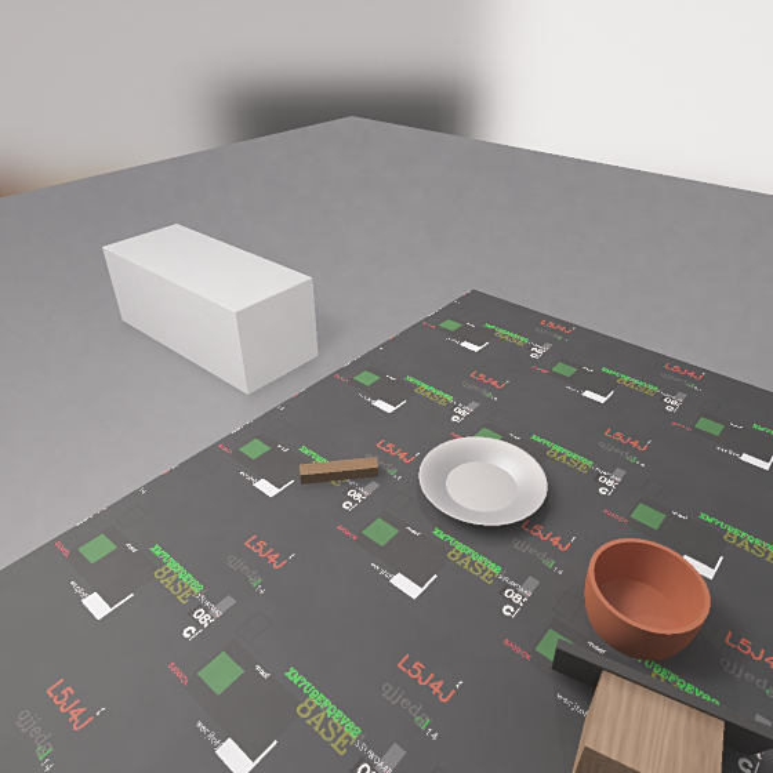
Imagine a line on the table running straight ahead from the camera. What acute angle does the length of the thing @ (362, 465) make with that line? 82 deg
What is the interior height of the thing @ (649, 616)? 5.2 centimeters
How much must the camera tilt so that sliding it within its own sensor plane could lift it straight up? 35 deg
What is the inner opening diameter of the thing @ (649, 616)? 10.3 centimeters
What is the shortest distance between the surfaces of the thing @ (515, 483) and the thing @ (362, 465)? 5.4 centimeters
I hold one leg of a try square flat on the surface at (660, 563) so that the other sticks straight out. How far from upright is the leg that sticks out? 86 deg
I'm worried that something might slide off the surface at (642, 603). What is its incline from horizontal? 0 deg
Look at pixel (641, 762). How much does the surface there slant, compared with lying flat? 1 deg
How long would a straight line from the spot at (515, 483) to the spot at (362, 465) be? 19.8 centimeters
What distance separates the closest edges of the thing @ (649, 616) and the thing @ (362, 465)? 28.5 centimeters
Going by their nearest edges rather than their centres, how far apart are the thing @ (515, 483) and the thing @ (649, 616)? 9.7 centimeters
